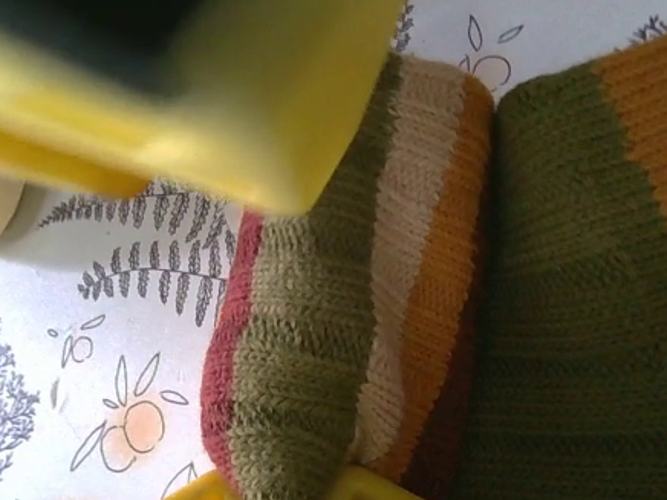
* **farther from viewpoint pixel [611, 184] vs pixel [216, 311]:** pixel [216, 311]
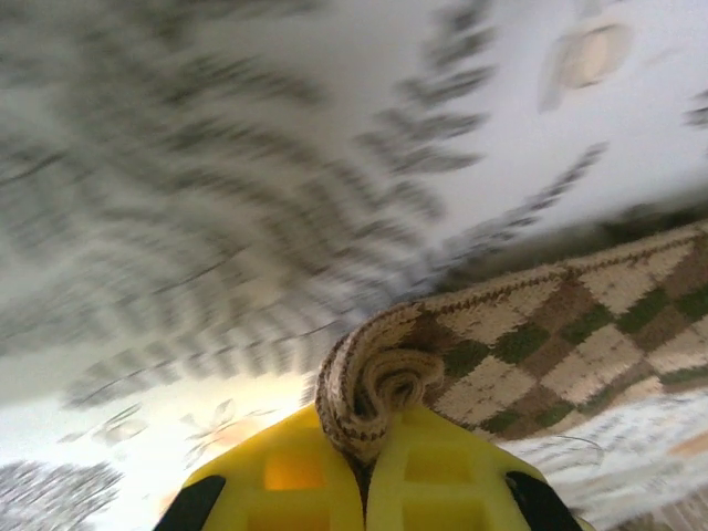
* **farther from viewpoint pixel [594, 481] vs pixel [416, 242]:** pixel [594, 481]
